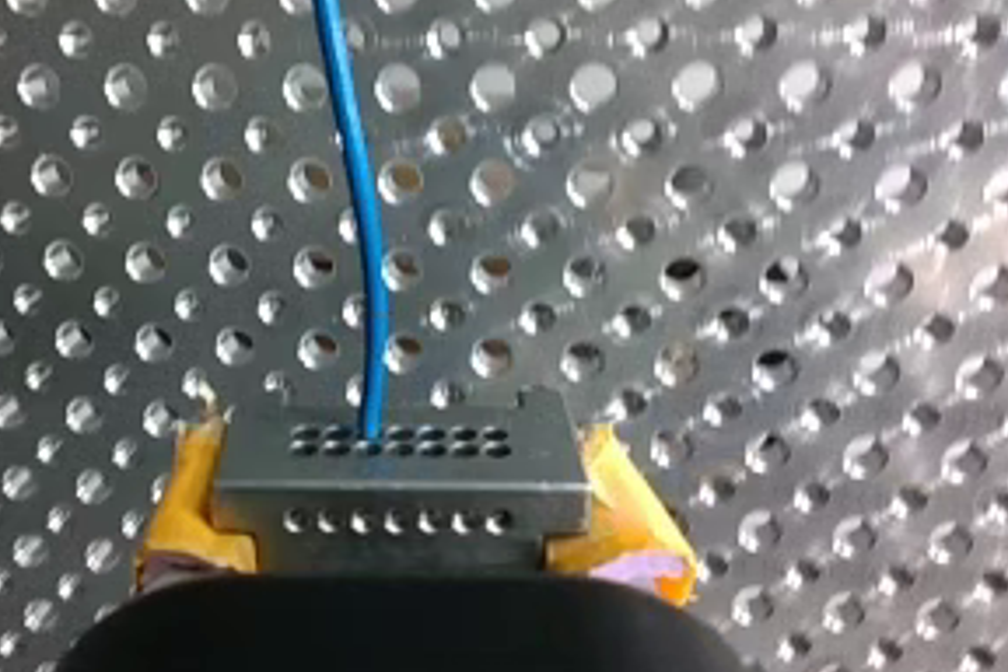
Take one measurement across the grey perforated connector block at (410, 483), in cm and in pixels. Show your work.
Real span ~ 4.0 cm
Opposite edges: (214, 490), (584, 477)
Span in the image = sqrt((584 - 214)**2 + (490 - 477)**2) = 370 px
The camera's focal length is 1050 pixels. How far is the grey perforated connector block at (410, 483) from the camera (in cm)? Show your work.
Distance = focal length * real span / span in the image = 1050 * 4.0 / 370 = 11.4 cm
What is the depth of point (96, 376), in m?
0.255
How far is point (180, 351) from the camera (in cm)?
24.9
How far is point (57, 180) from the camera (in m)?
0.243
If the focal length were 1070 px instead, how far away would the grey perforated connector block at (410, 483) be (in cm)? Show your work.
Distance = focal length * real span / span in the image = 1070 * 4.0 / 370 = 11.6 cm
